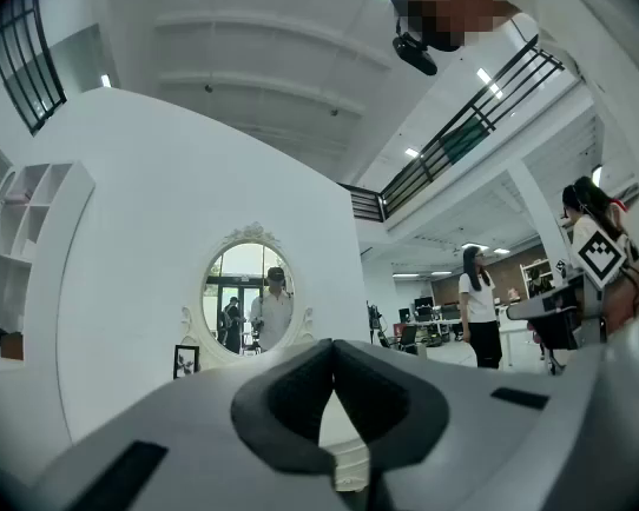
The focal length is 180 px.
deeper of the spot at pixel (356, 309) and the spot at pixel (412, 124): spot at pixel (412, 124)
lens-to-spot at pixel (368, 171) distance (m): 4.76
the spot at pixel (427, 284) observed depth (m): 5.19
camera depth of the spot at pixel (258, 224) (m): 0.94
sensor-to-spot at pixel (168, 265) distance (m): 0.74
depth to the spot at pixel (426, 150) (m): 2.82
